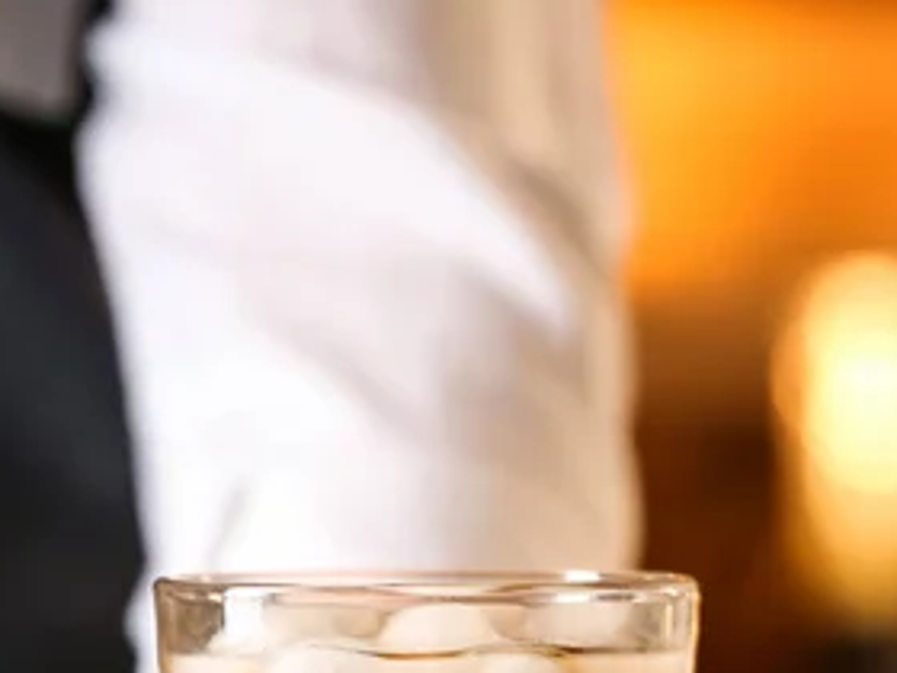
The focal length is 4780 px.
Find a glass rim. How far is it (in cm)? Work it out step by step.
Position in the image: (430, 584)
Edge pixels: (155, 584), (693, 584)
Span in pixels = 693 - 155 = 538 px
Real span ≈ 8.6 cm
Depth = focal length · real span / span in pixels = 4780 · 8.6 / 538 = 76.4 cm
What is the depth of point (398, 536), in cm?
100.7
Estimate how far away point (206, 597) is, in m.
0.770
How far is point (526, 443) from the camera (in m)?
1.039
